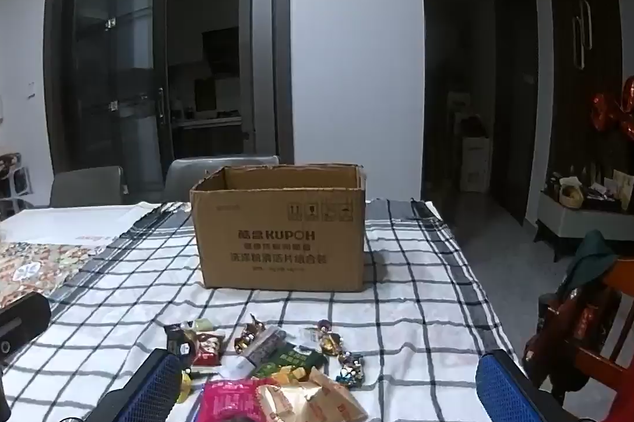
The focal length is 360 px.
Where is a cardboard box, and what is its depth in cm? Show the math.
Location: (270, 228)
Opposite edges: (194, 228), (363, 228)
Span in pixels = 363 − 194 = 169 px
Physical span ≈ 22.9 cm
Distance from the camera = focal length × physical span / span in pixels = 360 × 22.9 / 169 = 48.8 cm
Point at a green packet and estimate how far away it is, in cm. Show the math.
Location: (296, 357)
Opposite edges: (264, 362), (325, 356)
Span in pixels = √((325 − 264)² + (362 − 356)²) = 61 px
Physical span ≈ 6.4 cm
Distance from the camera = focal length × physical span / span in pixels = 360 × 6.4 / 61 = 37.8 cm
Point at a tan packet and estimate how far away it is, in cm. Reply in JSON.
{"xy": [302, 412], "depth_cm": 27.1}
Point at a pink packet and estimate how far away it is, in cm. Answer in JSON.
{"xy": [225, 399], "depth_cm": 29.0}
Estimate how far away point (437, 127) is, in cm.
364.7
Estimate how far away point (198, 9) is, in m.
3.112
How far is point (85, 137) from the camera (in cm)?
176.4
